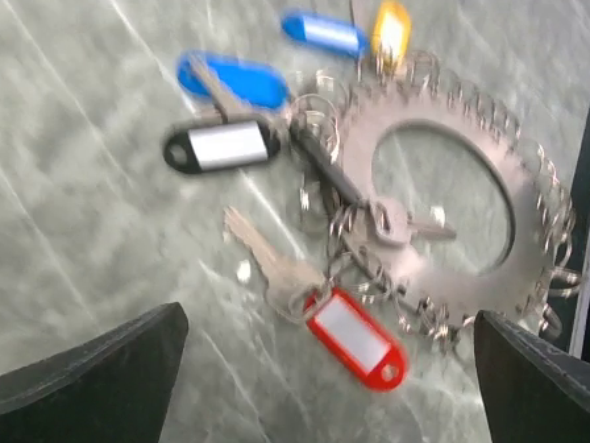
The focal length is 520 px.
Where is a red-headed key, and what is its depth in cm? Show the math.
Position in the image: (341, 324)
Edge pixels: (321, 303), (399, 381)
Span in the image = √((399 - 321)² + (381 - 303)²) = 110 px
Physical span ≈ 4.3 cm
Depth = focal length × physical span / span in the image = 520 × 4.3 / 110 = 20.3 cm
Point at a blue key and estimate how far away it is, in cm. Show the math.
Position in the image: (310, 28)
Edge pixels: (282, 20), (368, 44)
Span in the image = √((368 - 282)² + (44 - 20)²) = 89 px
Physical span ≈ 4.8 cm
Depth = focal length × physical span / span in the image = 520 × 4.8 / 89 = 28.0 cm
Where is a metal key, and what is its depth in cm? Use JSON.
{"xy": [289, 276], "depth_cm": 20.2}
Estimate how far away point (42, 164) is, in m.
0.176
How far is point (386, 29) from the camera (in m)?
0.285
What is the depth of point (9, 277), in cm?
15.7
